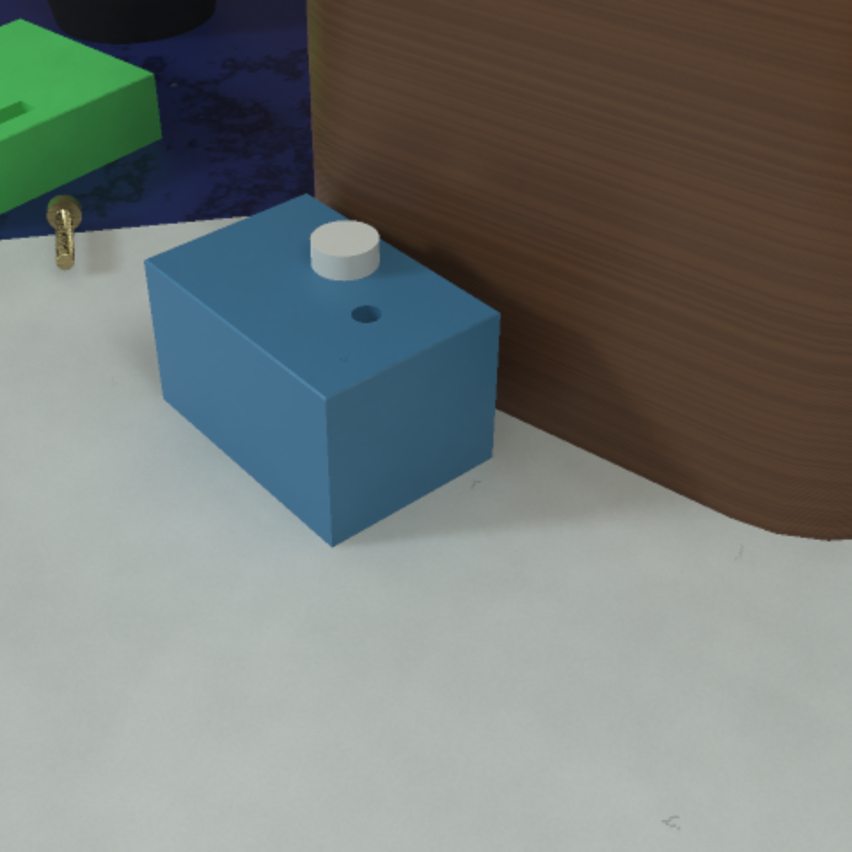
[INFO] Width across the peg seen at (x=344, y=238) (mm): 18 mm
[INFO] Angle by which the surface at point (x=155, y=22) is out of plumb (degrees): 13°
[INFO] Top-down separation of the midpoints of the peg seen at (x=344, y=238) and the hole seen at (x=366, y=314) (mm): 24 mm
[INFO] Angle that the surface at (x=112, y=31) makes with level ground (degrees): 77°
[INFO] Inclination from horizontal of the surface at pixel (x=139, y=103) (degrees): 90°
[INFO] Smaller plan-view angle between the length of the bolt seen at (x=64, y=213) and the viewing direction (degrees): 13°
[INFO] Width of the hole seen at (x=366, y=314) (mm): 7 mm
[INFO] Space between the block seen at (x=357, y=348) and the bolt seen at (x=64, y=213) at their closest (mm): 73 mm
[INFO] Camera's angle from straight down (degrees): 51°
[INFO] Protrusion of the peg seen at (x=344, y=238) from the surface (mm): 7 mm
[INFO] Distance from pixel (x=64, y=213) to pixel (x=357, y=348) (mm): 170 mm
